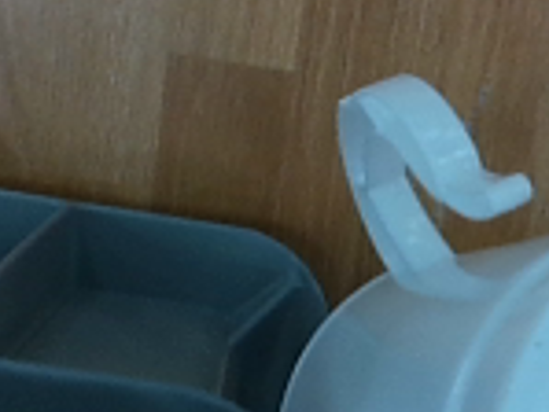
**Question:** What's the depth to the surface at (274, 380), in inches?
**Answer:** 9.8 inches

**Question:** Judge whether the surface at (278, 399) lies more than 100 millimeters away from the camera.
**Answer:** Yes

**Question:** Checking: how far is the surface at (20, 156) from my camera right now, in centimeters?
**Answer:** 25.6 centimeters

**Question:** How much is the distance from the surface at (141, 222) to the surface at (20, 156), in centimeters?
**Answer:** 3.3 centimeters

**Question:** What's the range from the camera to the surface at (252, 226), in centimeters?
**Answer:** 25.6 centimeters

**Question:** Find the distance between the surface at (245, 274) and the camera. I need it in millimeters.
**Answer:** 245 millimeters

